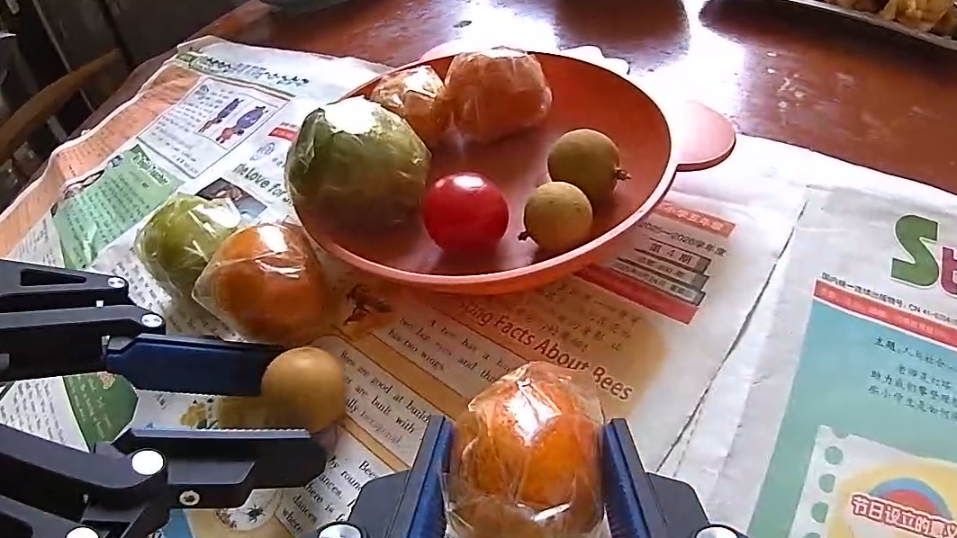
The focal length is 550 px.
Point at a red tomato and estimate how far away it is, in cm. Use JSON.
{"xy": [465, 210], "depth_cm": 17.3}
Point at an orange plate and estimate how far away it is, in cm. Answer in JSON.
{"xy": [660, 142], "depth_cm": 18.4}
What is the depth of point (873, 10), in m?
0.27
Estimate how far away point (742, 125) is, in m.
0.22
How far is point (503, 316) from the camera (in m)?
0.17
